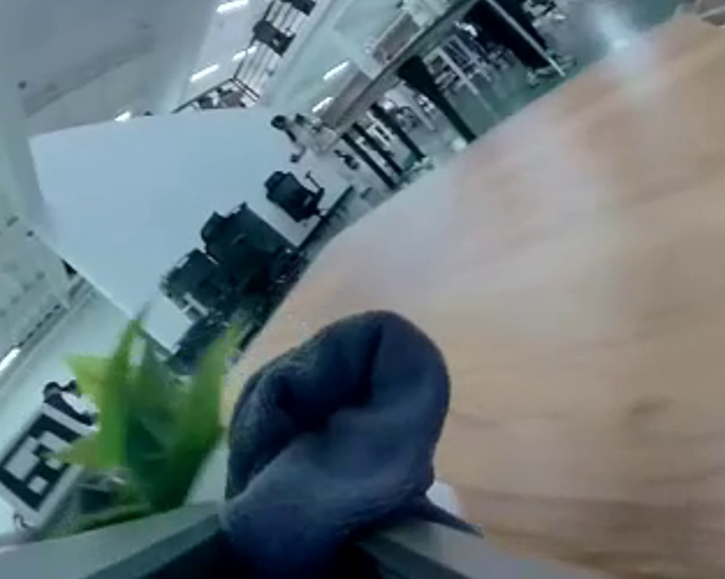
Input: How far apart are the dark blue cloth at (x=320, y=429) and the point at (x=177, y=123) in real space, point to point? Measure in m. Reply in plain English.
Output: Around 5.29 metres.
Input: Along the viewing direction, how far away is the dark blue cloth at (x=320, y=429)? Measure in m. Reply in plain English.
Output: Looks like 0.09 metres.
Input: Please determine how far apart the point at (x=350, y=47) and the point at (x=230, y=517) are. Measure in m. Reply in plain English.
Output: Best guess: 6.95 metres.
Input: Say how far the point at (x=302, y=480) is from the point at (x=151, y=184). Measure in m. Reply in plain English.
Output: About 4.41 metres.
